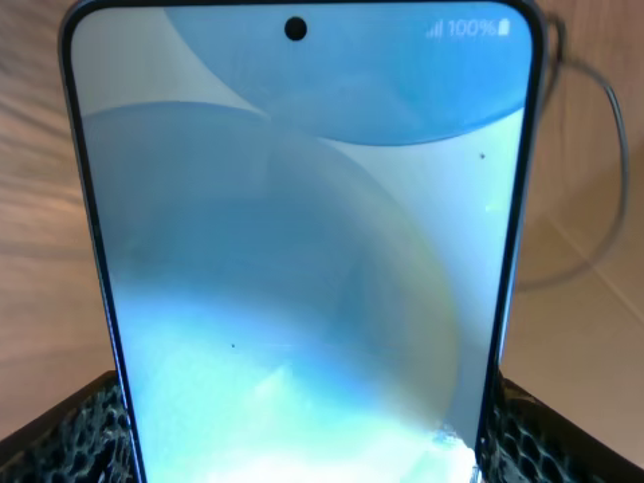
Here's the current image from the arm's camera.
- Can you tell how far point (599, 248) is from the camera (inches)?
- about 30.2 inches
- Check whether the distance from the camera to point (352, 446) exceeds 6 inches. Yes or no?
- no
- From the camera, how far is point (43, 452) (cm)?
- about 6.2 centimetres
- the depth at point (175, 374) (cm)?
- about 8.5 centimetres
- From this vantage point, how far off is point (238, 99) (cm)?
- about 6.8 centimetres
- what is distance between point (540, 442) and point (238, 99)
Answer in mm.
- about 73 millimetres
